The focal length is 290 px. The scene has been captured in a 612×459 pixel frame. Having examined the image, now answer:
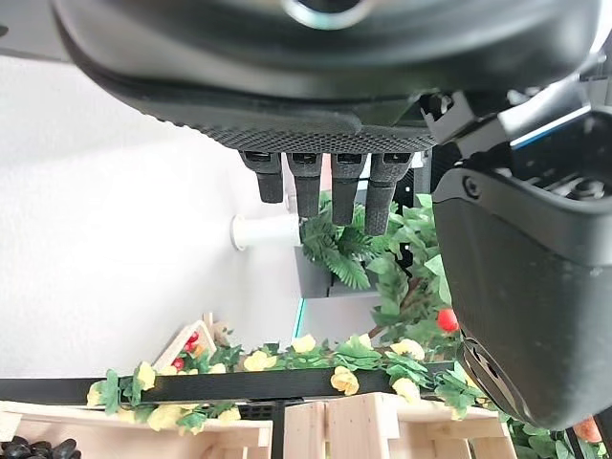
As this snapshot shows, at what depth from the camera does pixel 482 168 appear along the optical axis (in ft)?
0.202

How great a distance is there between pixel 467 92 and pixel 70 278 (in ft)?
3.435

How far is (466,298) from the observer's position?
0.083m

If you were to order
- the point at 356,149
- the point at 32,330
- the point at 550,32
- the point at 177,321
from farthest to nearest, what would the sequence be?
the point at 177,321, the point at 32,330, the point at 356,149, the point at 550,32

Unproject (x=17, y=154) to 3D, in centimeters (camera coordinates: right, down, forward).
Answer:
(-73.5, -20.3, 70.2)

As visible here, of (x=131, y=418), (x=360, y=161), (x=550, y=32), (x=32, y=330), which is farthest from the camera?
(x=32, y=330)

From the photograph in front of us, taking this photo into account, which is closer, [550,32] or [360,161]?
[550,32]

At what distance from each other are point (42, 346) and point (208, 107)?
97.6 cm

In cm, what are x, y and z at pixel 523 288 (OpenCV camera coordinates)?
(4.3, 1.1, 6.3)

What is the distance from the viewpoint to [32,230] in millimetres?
722

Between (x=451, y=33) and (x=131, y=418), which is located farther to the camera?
(x=131, y=418)

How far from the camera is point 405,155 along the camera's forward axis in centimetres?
12.5

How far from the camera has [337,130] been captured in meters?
0.064

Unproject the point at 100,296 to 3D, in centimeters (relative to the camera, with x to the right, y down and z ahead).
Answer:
(-67.4, 17.8, 89.6)

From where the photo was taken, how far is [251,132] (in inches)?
2.90

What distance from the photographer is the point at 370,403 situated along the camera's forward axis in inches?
11.04

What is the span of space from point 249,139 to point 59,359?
0.991 metres

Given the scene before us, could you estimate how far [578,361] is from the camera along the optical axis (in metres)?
0.063

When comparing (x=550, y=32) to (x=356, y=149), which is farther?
(x=356, y=149)

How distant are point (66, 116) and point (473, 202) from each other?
1145mm

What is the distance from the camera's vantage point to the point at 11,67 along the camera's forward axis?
69.1cm

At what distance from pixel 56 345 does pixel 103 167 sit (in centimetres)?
54.7

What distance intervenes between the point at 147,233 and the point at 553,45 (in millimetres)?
1301
